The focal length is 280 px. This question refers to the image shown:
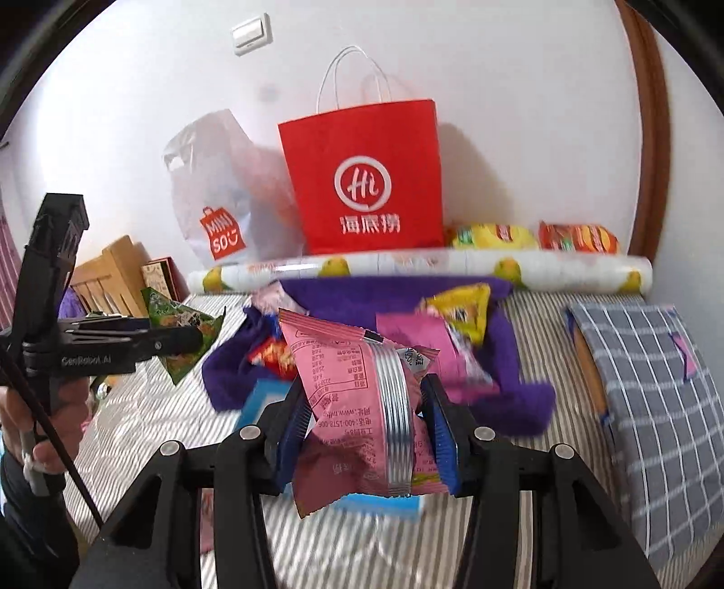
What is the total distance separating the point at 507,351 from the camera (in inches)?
9.94

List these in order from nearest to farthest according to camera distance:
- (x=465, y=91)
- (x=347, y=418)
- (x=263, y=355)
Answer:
(x=347, y=418) < (x=263, y=355) < (x=465, y=91)

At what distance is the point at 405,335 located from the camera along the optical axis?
9.94 inches

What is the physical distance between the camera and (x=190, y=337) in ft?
0.54

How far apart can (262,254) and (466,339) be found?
367 mm

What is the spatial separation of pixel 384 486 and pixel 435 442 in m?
0.03

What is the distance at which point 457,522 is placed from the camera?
0.16 m

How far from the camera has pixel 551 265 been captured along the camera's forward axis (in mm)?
333

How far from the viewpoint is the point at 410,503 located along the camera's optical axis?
0.14 metres

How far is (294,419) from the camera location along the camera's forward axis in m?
0.08

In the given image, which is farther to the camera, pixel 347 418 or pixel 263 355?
pixel 263 355

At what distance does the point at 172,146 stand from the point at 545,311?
619 mm

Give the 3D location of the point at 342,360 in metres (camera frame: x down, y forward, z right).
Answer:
(0.018, 0.097, -0.009)

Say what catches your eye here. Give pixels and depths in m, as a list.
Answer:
- bed (534, 345): 0.294 m
- pink packet (362, 403): 0.087 m
- red bag (367, 181): 0.369 m

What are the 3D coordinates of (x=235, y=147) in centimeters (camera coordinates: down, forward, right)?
(-26.1, 35.7, -21.5)

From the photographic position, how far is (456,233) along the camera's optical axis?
1.417ft

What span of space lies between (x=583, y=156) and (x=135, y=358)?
67.1cm

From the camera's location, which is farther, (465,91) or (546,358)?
(465,91)
